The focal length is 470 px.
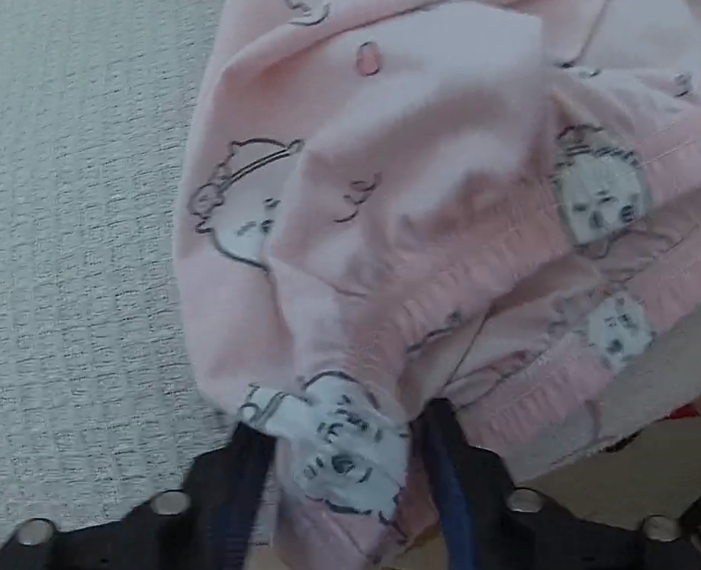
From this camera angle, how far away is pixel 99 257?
133mm

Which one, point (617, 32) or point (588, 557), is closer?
point (588, 557)

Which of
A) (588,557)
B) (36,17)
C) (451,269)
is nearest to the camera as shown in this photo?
(588,557)

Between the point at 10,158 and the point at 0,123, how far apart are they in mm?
21

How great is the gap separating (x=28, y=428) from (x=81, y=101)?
11.8cm

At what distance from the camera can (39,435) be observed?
12.0cm

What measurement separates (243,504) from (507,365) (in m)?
0.072

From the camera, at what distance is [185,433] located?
12.5cm

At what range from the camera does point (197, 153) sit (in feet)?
0.374

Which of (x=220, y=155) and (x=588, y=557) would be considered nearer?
(x=588, y=557)

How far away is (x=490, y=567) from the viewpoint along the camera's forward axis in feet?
0.204

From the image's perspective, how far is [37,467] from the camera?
0.118 metres

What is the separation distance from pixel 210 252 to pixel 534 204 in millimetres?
81

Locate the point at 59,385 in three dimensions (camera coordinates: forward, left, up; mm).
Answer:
(124, 91, -31)

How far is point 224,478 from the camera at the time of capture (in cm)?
8.3

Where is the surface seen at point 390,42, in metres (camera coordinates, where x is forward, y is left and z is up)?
(0.113, -0.011, 0.065)

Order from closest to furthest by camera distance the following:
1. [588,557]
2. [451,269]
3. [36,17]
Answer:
1. [588,557]
2. [451,269]
3. [36,17]

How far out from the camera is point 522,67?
100mm

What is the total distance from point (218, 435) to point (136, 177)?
8.6cm

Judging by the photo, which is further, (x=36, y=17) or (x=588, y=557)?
(x=36, y=17)

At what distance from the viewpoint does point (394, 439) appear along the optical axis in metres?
0.091

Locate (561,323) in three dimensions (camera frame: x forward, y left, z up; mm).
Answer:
(113, -55, -10)

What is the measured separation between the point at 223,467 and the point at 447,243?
6.9 cm
